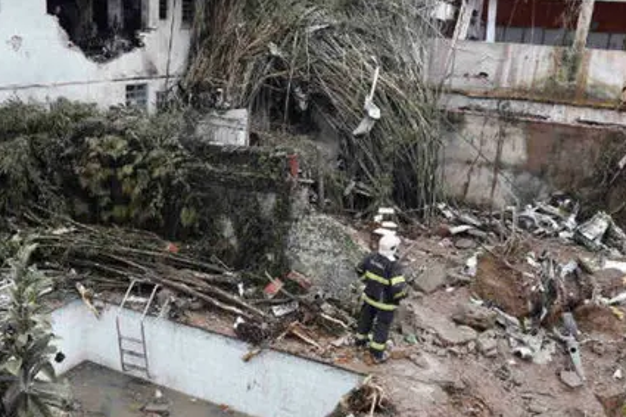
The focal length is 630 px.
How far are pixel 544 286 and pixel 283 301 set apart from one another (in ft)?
12.6

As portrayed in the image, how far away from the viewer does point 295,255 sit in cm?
979

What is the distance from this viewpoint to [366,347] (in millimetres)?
8513

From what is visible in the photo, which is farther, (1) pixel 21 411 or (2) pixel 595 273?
(2) pixel 595 273

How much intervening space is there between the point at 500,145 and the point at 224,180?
20.9 feet

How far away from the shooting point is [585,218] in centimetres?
1310

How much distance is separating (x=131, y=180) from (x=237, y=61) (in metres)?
5.43

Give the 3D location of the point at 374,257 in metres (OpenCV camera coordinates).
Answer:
(0.75, 0.62, 7.98)

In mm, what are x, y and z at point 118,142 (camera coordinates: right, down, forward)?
(-3140, -1063, 10101)

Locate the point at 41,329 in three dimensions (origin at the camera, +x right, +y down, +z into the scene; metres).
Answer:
(-1.73, 0.77, 3.85)

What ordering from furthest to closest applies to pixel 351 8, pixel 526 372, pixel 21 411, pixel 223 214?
1. pixel 351 8
2. pixel 223 214
3. pixel 526 372
4. pixel 21 411

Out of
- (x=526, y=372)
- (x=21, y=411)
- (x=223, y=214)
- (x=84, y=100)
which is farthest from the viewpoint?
(x=84, y=100)

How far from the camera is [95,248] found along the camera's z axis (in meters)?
9.78

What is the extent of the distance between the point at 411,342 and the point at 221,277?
118 inches

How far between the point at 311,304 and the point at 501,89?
868cm

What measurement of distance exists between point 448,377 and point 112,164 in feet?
20.1

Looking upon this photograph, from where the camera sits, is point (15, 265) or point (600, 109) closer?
point (15, 265)

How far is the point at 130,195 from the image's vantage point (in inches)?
399

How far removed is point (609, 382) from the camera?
8.54 m

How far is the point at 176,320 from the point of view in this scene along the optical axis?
29.6ft

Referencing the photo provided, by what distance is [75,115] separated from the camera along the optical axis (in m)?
10.8

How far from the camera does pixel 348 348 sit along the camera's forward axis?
27.9 ft
